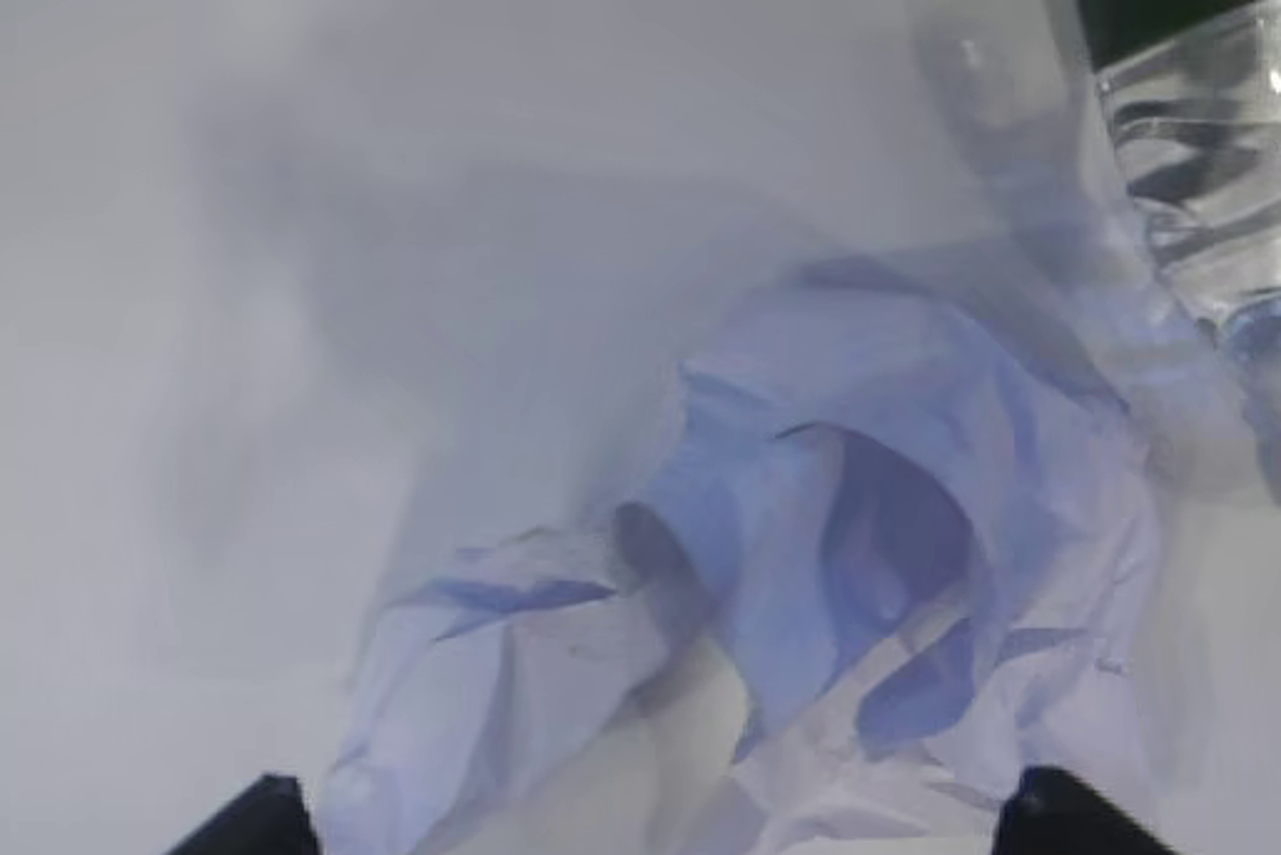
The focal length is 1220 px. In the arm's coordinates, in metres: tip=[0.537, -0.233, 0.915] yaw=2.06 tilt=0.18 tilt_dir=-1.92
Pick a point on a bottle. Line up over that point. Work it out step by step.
Bottle: pixel (1279, 125)
Where the gripper would land: (691, 594)
Gap right in the image: about 0.081 m
Gap up in the image: about 0.065 m
Image right, in the arm's axes = (cos(yaw), sin(yaw)) = (cos(2.06), sin(2.06)) = (-0.470, 0.883)
Image up, in the arm's axes = (-sin(yaw), cos(yaw)) = (-0.883, -0.470)
Move = gap right * image right + gap up * image up = 0.081 * (-0.470, 0.883) + 0.065 * (-0.883, -0.470) = (-0.095, 0.041) m
New position = tip + move = (0.537, -0.233) + (-0.095, 0.041) = (0.442, -0.192) m
Distance to move = sqrt((-0.095)^2 + 0.041^2) = 0.103 m
Lined up already (within 0.02 m)? 0.103 >= 0.02, so no
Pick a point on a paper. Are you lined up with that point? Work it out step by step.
Paper: pixel (908, 529)
Where the gripper would land: (691, 594)
Gap right in the image: about 0.031 m
Gap up in the image: about 0.013 m
Image right, in the arm's axes = (cos(yaw), sin(yaw)) = (cos(2.06), sin(2.06)) = (-0.470, 0.883)
Image up, in the arm's axes = (-sin(yaw), cos(yaw)) = (-0.883, -0.470)
Move = gap right * image right + gap up * image up = 0.031 * (-0.470, 0.883) + 0.013 * (-0.883, -0.470) = (-0.026, 0.021) m
New position = tip + move = (0.537, -0.233) + (-0.026, 0.021) = (0.511, -0.212) m
Distance to move = sqrt((-0.026)^2 + 0.021^2) = 0.033 m
Lined up (within 0.02 m)? 0.033 >= 0.02, so no
